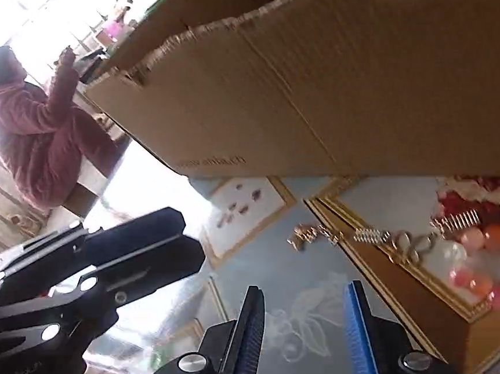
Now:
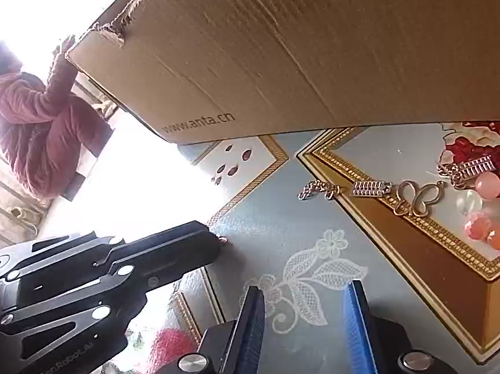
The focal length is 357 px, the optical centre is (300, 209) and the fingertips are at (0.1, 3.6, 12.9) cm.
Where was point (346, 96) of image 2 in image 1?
[350, 150]
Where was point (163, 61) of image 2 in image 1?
[179, 107]
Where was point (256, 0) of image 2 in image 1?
[271, 67]
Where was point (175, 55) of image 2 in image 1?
[191, 105]
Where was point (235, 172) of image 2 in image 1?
[245, 211]
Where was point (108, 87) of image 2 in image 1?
[123, 123]
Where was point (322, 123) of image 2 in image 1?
[327, 171]
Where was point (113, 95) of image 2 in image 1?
[128, 131]
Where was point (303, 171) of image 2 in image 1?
[309, 215]
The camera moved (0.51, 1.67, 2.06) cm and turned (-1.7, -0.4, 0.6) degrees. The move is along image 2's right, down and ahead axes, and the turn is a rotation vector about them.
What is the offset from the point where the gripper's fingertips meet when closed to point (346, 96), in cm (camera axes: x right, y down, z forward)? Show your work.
Same point in image 1: (350, 150)
Lens distortion: too large to triangulate
Depth ~ 15.9 cm
Right of the camera ~ 2.1 cm
Down from the camera ~ -5.3 cm
Offset = (right, down, depth) - fingertips = (2.1, -5.3, 15.9) - (0.1, 3.6, 12.9) = (2.0, -8.9, 3.0) cm
Between the fingers? no
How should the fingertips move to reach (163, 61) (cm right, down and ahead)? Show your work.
Same point in image 1: (179, 107)
Lens distortion: too large to triangulate
Depth ~ 17.1 cm
Right of the camera ~ -7.4 cm
Down from the camera ~ -8.0 cm
Offset = (right, down, depth) - fingertips = (-7.4, -8.0, 17.1) - (0.1, 3.6, 12.9) = (-7.5, -11.6, 4.2) cm
Between the fingers? no
